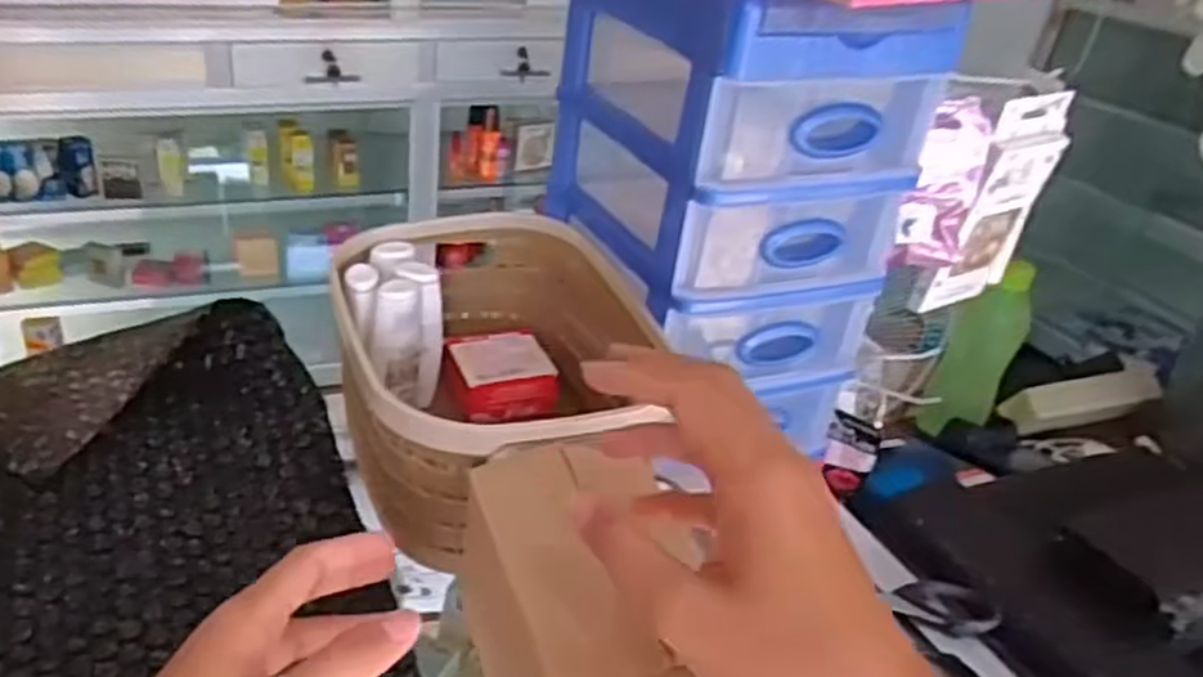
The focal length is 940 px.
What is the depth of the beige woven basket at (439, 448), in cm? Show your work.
Opposite edges: (451, 217), (451, 576)
Physical span ≈ 19.9 cm
Span in pixels = 576 - 217 = 359 px
Depth = focal length · physical span / span in pixels = 940 · 19.9 / 359 = 52.1 cm
